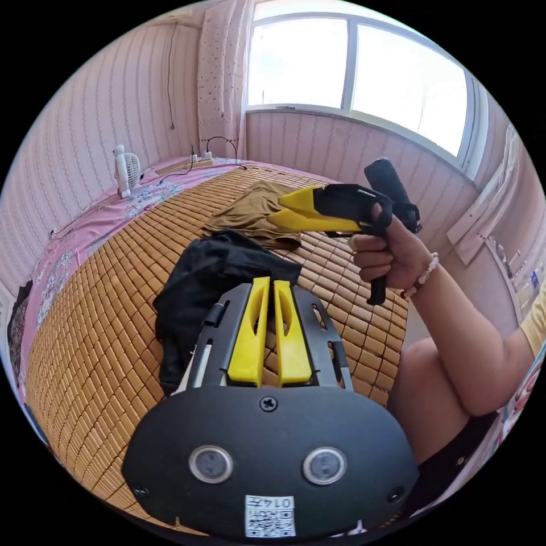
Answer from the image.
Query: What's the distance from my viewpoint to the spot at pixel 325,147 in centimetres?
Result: 99.8 cm
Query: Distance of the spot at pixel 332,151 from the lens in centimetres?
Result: 99.3 cm
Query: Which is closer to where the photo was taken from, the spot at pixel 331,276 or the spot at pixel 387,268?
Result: the spot at pixel 387,268
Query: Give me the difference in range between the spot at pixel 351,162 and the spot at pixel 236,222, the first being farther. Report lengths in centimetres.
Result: 57.9 cm
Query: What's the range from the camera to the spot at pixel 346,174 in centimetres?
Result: 106.9 cm
